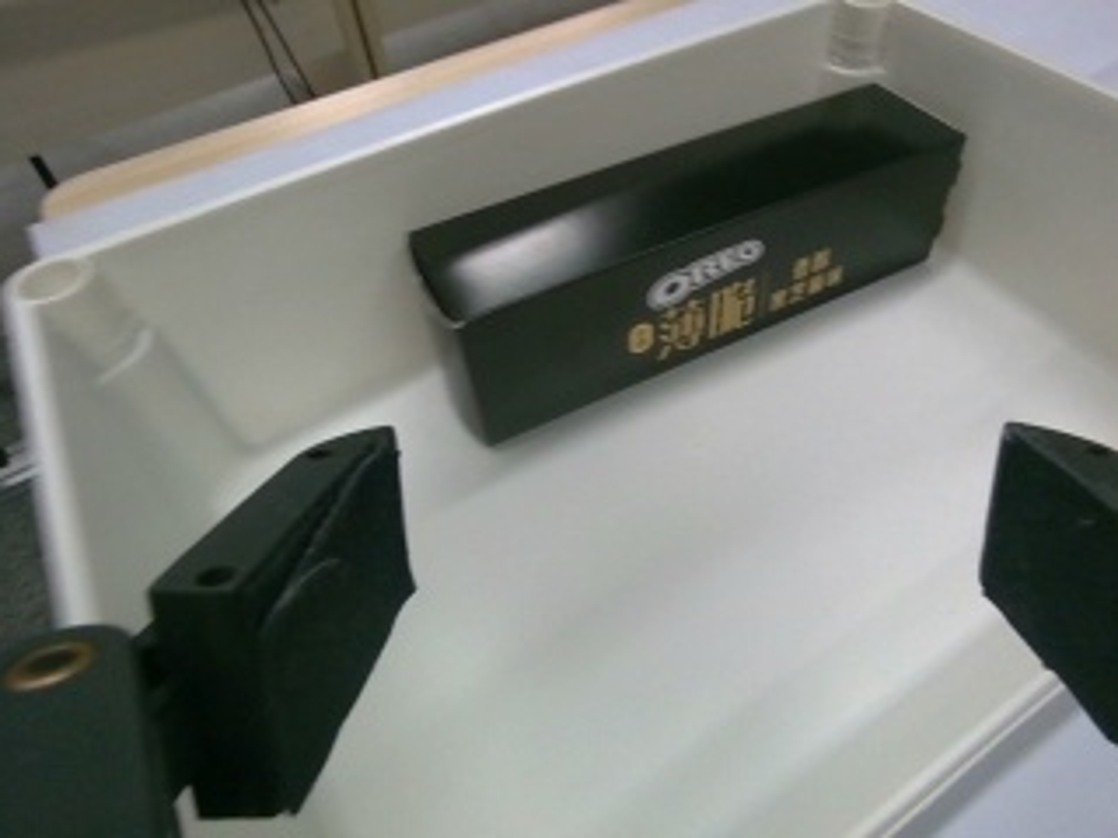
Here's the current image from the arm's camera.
For a 10 cm opening, is the black box narrow enough? True or false?
True
How far from the camera would you say the black box is?
About 22.4 cm from the camera.
